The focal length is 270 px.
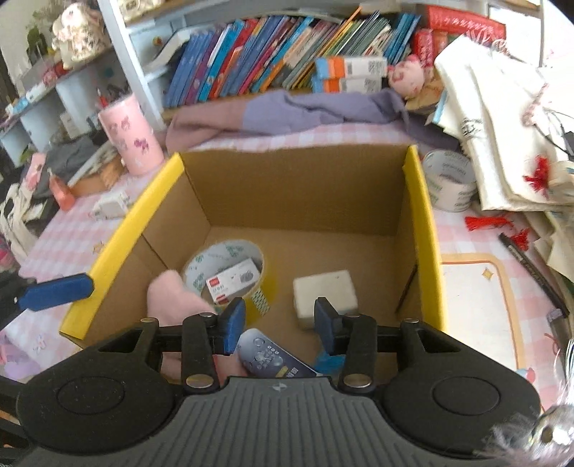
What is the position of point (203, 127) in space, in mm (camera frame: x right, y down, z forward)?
(-153, -231, 504)

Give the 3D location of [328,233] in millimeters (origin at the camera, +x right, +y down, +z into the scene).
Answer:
(56, -7, 299)

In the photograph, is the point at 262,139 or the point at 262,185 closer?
the point at 262,185

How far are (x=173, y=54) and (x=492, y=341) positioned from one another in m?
0.751

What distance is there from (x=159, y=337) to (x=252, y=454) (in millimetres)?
61

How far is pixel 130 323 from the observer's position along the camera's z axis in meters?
0.205

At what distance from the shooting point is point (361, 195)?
246 mm

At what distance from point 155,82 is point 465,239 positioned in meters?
0.727

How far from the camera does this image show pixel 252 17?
430mm

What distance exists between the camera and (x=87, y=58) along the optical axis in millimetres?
436

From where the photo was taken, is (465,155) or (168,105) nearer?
(465,155)

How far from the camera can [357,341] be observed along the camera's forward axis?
0.076 metres

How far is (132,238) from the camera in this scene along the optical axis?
8.19 inches

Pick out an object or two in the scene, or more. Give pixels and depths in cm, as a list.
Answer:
- tape roll (229, 276): 26.8 cm
- yellow box (423, 223): 14.9 cm

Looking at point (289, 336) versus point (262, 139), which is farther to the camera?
point (262, 139)

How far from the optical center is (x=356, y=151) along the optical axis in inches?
8.40

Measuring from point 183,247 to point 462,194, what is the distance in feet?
1.097

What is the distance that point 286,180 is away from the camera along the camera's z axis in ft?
0.841
